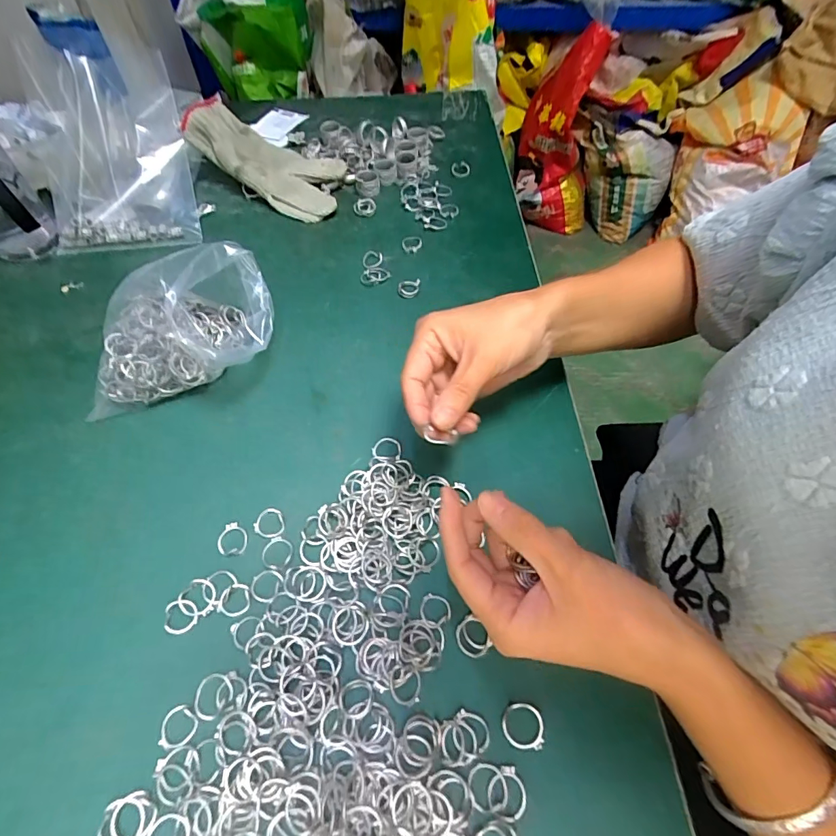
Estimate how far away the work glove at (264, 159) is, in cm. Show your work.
Edge pixels: (182, 122), (336, 201)
True size ≈ 19.9 cm
Apparent size = √((336 - 182)² + (201 - 122)²) = 173 px
Focal length ≈ 450 px
Distance from the camera = focal length × true size / apparent size = 450 × 19.9 / 173 = 51.8 cm
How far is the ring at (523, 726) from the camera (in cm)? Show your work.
Edge pixels: (523, 702), (523, 751)
True size ≈ 2.7 cm
Apparent size = 751 - 702 = 49 px
Distance from the camera = focal length × true size / apparent size = 450 × 2.7 / 49 = 24.8 cm
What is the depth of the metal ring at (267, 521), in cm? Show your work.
Edge pixels: (253, 524), (284, 524)
True size ≈ 2.2 cm
Apparent size = 284 - 253 = 31 px
Distance from the camera = focal length × true size / apparent size = 450 × 2.2 / 31 = 31.9 cm
